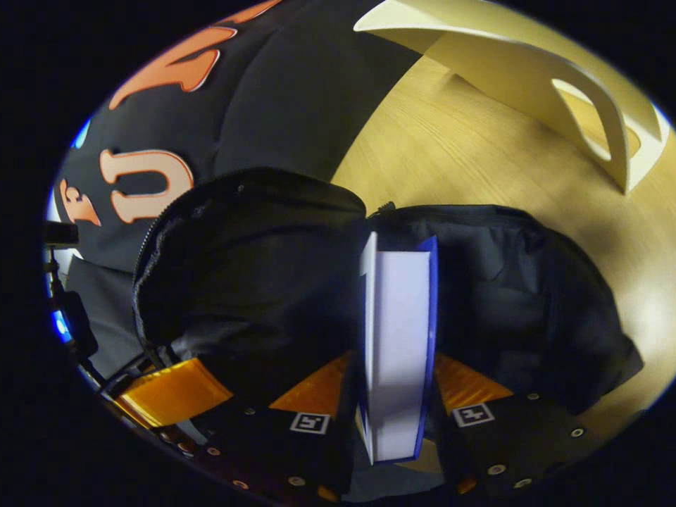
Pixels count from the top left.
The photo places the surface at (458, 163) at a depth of 21 cm.
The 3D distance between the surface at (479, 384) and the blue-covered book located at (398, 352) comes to 5 cm.
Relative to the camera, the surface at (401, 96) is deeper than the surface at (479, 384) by 26 cm.
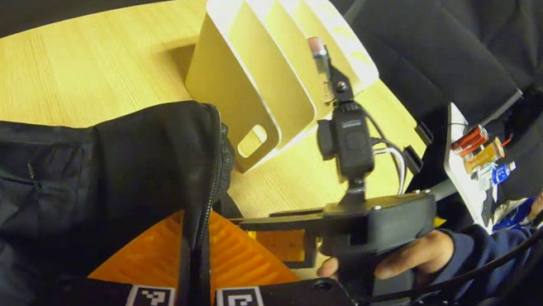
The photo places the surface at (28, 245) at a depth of 20 cm.
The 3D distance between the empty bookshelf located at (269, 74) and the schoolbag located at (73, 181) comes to 35 cm.
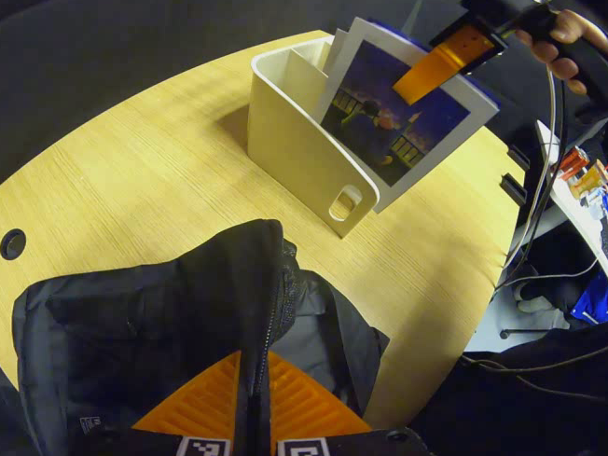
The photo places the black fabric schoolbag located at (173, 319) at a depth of 29 cm.
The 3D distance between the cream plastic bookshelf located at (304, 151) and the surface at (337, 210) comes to 12 cm.
